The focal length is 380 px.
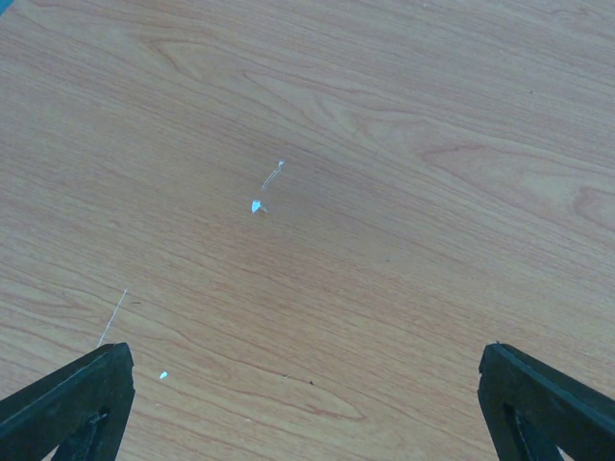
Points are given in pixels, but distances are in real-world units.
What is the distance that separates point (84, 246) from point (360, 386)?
0.18 meters

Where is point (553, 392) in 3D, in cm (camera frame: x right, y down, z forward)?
(4.5, 2.9, 6.8)

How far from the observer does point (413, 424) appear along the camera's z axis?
20.3 centimetres

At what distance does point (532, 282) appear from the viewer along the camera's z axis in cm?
23.3

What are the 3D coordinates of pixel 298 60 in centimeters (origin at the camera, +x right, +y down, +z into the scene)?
(-0.4, -12.7, 27.5)

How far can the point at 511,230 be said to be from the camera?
0.799 ft

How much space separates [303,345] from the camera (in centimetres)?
21.2

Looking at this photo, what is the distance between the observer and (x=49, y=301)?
0.21 meters

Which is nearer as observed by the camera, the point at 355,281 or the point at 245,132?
the point at 355,281

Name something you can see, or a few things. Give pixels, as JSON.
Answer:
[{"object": "thin pale thread", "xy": [117, 305]}]

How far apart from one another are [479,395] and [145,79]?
271mm

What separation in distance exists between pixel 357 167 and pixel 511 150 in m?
0.11

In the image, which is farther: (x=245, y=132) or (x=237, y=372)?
(x=245, y=132)

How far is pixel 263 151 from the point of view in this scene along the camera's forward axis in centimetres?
24.9

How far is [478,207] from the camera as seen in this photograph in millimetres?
247

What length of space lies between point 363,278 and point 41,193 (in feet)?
0.67

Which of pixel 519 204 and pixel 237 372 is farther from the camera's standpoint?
pixel 519 204

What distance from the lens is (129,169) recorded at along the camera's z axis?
238 mm
